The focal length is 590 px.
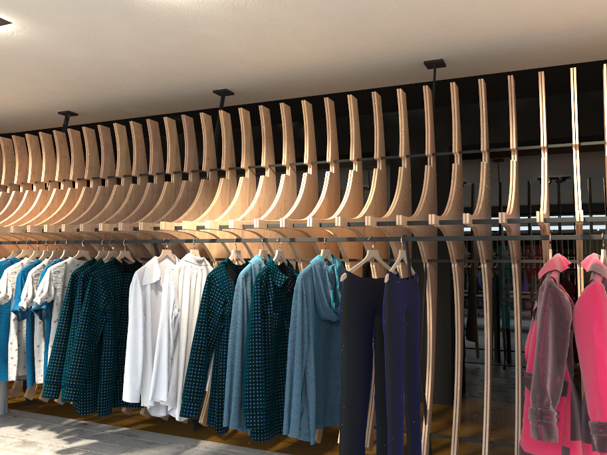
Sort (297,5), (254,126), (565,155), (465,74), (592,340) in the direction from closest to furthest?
(592,340)
(297,5)
(465,74)
(565,155)
(254,126)

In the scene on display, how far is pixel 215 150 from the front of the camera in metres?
4.92

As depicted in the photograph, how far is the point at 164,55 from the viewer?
424 cm

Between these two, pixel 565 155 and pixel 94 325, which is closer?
pixel 94 325

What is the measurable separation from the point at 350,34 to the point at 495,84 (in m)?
1.97

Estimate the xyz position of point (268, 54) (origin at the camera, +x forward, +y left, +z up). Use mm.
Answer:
(4191, 253, 1243)

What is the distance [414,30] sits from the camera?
375 cm

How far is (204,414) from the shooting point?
174 inches

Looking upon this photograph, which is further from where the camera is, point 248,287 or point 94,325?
point 94,325

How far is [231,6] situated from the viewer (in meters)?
3.43

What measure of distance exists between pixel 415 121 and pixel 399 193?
228 cm

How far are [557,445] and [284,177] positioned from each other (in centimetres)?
253

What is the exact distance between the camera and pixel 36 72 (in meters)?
4.63

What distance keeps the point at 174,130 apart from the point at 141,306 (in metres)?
1.80

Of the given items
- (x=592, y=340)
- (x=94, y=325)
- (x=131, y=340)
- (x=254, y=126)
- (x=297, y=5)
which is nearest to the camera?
(x=592, y=340)

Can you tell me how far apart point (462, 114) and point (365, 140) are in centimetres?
102

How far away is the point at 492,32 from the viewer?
377cm

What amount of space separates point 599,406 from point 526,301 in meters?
3.33

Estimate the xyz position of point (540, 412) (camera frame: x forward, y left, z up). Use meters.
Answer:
(2.70, -1.07, -0.83)

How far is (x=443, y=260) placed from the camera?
386 cm

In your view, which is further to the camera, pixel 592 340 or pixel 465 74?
pixel 465 74

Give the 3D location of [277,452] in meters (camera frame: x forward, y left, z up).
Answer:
(4.12, 0.18, -1.55)

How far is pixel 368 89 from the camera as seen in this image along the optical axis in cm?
539
